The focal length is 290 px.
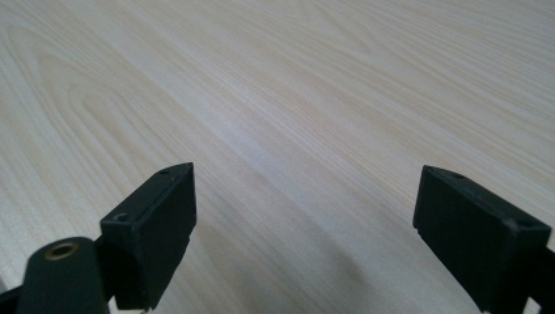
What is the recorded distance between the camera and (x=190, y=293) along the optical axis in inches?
4.52

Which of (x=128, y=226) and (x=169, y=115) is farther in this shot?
(x=169, y=115)

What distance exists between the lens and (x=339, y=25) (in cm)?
22.8

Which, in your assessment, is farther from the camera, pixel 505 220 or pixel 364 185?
pixel 364 185

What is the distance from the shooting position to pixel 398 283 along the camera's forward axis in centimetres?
12.3

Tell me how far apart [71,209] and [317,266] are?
0.375ft

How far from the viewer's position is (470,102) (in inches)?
7.49

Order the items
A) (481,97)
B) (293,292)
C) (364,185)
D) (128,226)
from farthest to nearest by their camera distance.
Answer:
(481,97) > (364,185) > (293,292) > (128,226)

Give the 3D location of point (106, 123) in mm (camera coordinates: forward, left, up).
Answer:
(157, 94, 18)

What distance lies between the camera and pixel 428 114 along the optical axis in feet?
0.593

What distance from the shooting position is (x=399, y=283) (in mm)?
123

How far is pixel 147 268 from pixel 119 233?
0.011 meters

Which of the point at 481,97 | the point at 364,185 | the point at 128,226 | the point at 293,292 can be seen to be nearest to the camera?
the point at 128,226

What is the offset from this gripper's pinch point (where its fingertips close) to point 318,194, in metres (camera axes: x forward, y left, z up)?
(0.031, -0.012, -0.012)

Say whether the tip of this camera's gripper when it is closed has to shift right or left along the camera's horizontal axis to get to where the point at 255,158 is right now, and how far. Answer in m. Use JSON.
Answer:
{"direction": "left", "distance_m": 0.020}

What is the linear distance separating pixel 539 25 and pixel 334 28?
192 mm

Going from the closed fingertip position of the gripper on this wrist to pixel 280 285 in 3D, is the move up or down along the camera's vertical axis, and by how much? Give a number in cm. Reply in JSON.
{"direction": "down", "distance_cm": 4.8}

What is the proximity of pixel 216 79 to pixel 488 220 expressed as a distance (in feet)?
0.524

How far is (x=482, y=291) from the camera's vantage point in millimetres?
69

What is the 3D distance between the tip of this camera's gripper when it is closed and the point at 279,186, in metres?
0.034

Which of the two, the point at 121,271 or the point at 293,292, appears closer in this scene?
the point at 121,271

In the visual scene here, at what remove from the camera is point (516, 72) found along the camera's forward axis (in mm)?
213

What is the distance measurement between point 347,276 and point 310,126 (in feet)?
0.274

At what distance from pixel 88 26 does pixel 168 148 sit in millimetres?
128

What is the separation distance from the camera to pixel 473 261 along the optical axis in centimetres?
7.1

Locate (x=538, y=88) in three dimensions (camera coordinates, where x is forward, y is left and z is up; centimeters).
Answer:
(20.5, -18.9, 5.0)

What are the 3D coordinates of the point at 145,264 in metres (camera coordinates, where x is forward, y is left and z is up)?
(0.064, 0.030, -0.025)
